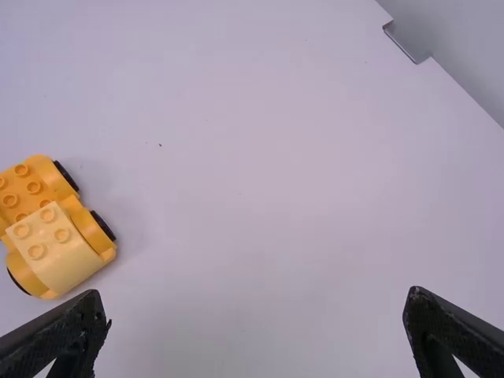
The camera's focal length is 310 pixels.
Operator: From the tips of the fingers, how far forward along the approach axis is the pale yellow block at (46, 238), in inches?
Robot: That'd be 3.4 inches.
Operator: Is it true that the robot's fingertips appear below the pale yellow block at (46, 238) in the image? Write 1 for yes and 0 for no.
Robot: 1.
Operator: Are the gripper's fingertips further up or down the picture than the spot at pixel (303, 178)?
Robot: In the picture, the gripper's fingertips appear further down.
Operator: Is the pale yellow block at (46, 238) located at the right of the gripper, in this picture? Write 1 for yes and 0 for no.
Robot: 0
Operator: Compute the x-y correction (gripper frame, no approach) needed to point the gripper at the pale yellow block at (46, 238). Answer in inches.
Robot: Shift 5.0 inches left and 1.3 inches down.
